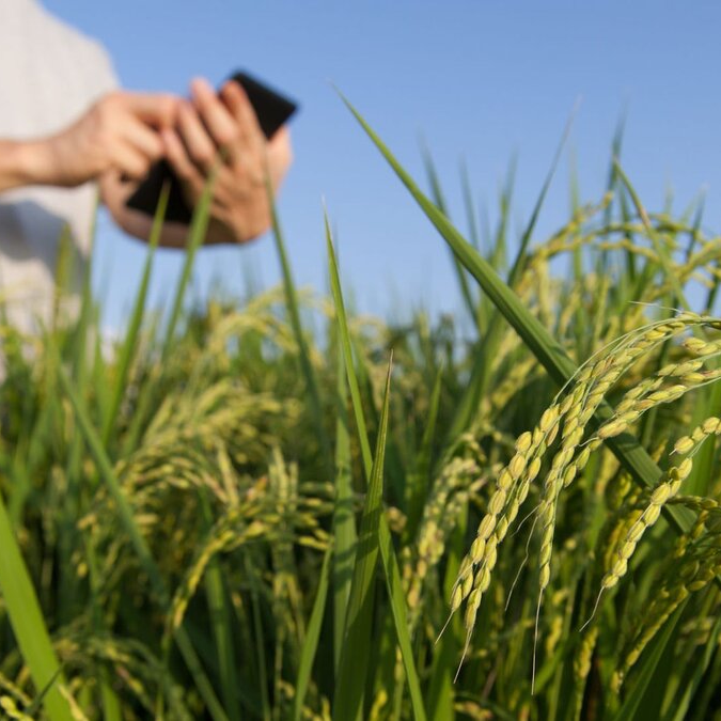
Q1. Please report the distance between the lens and the black smartphone @ [163, 173]. Roughly is fine. Say it as you would aloud.
A1. eighty-eight centimetres

Q2. Please compare the surface at [177, 166] and the surface at [15, 112] and say which is nearer to the camera.
A2. the surface at [177, 166]

Q3. What distance separates the surface at [175, 122] from the camera? Roughly is fine. Say it as you would aloud.
A3. eighty-four centimetres

Q4. how far apart the black smartphone @ [163, 173] and the surface at [177, 166]
Roughly is fine. Say it as you would aloud.
A4. four centimetres

